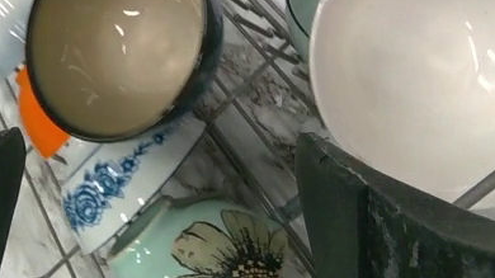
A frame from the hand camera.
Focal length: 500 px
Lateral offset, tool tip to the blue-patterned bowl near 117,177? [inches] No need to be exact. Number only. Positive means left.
1
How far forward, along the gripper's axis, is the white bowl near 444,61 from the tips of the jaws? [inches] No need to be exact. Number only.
2
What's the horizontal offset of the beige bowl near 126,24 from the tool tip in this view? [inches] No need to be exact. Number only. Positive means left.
1
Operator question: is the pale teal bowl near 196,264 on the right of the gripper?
Yes
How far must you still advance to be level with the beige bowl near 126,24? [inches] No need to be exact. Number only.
5
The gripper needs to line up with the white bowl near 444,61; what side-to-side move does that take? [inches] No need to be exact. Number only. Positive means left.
-5
